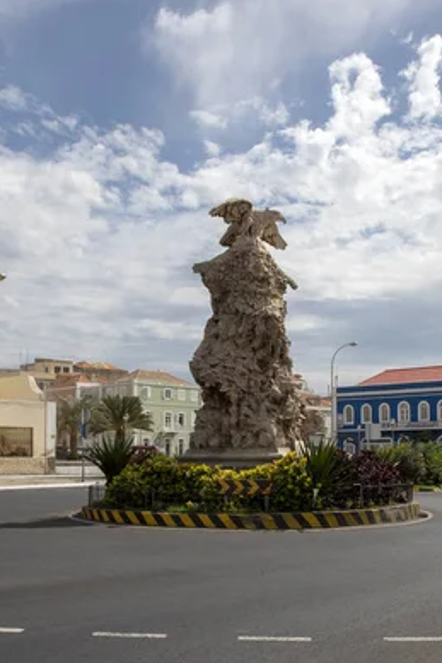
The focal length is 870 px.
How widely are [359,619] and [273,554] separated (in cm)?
487

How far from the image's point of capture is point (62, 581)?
10.4 metres

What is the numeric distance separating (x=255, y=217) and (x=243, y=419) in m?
5.30

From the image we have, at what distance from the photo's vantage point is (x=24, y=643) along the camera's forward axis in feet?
22.9

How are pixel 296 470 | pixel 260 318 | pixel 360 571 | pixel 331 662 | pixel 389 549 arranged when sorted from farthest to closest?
1. pixel 260 318
2. pixel 296 470
3. pixel 389 549
4. pixel 360 571
5. pixel 331 662

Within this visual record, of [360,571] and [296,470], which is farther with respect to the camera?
[296,470]

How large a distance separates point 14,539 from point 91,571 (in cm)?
465

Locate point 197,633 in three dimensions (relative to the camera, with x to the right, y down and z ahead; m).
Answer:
(-0.20, 2.53, 7.31)

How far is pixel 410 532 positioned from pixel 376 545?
225cm

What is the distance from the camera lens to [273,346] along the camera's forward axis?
2104 cm

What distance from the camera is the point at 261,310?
2081 cm

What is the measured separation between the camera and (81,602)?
892cm

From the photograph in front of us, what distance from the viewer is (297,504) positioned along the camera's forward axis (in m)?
16.8

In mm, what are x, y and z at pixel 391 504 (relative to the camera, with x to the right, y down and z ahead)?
(3526, 3581, 17965)

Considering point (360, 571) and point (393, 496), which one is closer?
point (360, 571)

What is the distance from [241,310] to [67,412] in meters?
56.3

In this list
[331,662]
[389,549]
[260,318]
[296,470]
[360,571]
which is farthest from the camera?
[260,318]

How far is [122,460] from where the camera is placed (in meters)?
20.3

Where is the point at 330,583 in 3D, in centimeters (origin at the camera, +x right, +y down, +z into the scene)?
(124, 286, 987)

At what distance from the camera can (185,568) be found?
448 inches

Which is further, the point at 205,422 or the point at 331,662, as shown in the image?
the point at 205,422

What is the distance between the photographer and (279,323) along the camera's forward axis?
20983 mm

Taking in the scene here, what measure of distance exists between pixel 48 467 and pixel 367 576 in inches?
1500
